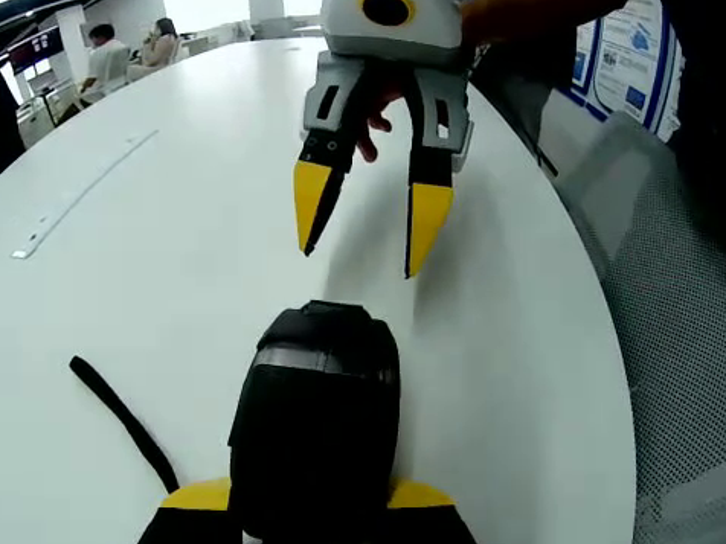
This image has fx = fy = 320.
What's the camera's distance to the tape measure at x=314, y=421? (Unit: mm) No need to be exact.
The depth is 73 mm.
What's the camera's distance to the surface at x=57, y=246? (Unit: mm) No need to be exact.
The depth is 224 mm.
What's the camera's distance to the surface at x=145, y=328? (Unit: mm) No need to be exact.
The depth is 175 mm.
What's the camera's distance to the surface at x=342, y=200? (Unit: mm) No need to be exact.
The depth is 282 mm.
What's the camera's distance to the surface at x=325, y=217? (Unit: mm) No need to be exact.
The depth is 174 mm.
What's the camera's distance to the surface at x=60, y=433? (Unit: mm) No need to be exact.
The depth is 114 mm.
